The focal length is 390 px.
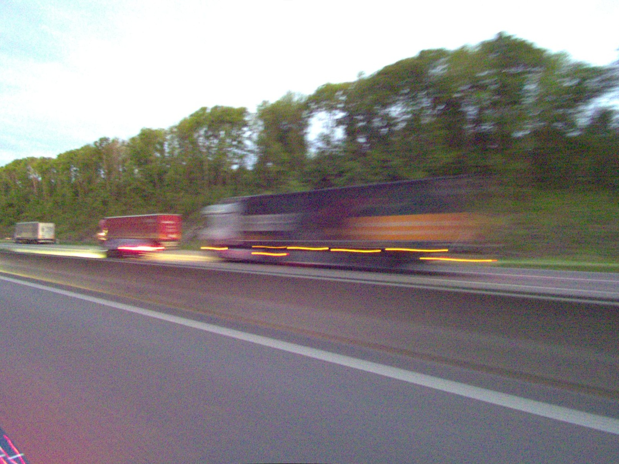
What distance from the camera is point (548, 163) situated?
4917 centimetres

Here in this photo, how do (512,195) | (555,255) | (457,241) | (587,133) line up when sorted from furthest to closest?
(587,133), (555,255), (457,241), (512,195)

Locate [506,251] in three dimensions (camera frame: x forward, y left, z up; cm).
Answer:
(1498, -743, -71)

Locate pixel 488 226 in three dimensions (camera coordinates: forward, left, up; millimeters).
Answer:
(14930, -6736, 199)

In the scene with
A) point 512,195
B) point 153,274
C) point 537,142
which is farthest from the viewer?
point 537,142

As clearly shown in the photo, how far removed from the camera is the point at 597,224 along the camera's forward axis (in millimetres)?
39242

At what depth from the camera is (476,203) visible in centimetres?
1514

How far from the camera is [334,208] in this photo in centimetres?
1918

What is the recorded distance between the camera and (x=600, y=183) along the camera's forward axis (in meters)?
47.4

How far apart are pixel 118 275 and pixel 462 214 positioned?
492 inches

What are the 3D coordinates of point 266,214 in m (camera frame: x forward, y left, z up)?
(21.99, 2.48, 1.01)

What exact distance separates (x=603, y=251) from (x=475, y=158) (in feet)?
70.8

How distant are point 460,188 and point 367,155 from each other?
199 feet

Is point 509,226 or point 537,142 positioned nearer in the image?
point 509,226

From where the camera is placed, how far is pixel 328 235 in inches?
764

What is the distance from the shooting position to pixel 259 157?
74.2 metres

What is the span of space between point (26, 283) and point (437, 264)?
49.3ft

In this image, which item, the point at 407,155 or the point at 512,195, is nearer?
the point at 512,195

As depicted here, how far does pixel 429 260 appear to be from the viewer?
18105 millimetres

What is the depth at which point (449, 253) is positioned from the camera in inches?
644

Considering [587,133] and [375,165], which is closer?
[587,133]

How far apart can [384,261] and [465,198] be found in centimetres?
436

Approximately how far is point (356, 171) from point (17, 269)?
50299mm
